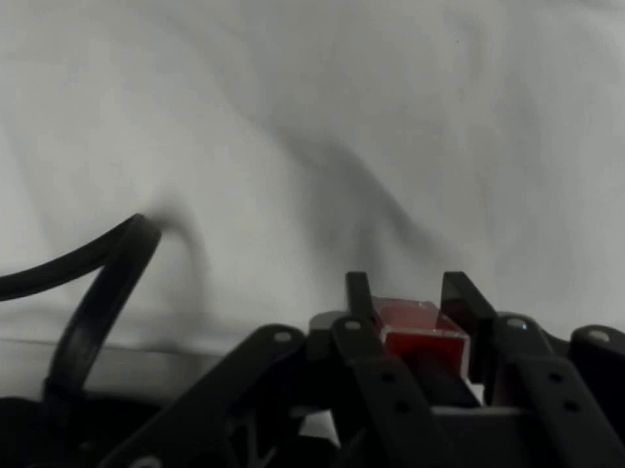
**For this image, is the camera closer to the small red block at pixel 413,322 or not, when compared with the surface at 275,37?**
Yes

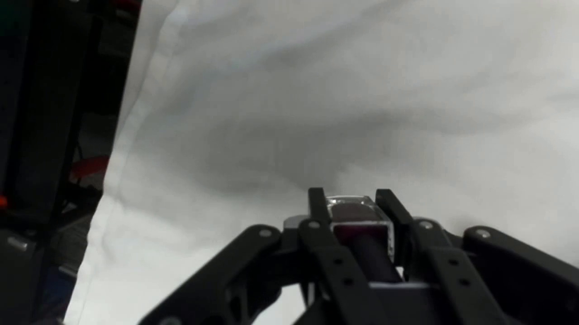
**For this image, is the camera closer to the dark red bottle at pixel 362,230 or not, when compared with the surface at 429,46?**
Yes

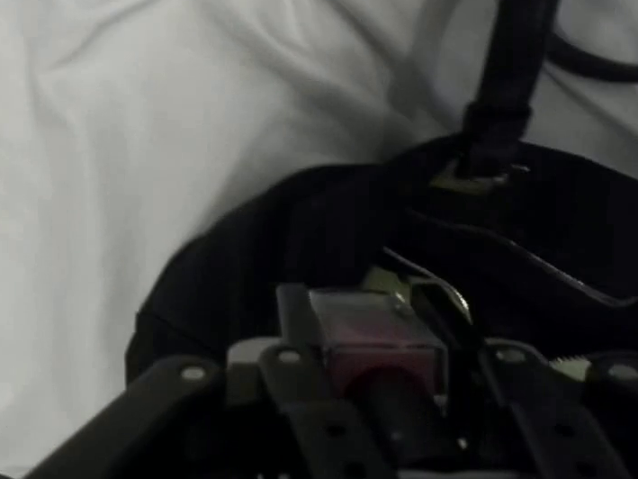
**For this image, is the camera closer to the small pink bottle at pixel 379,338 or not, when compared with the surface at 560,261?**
Yes

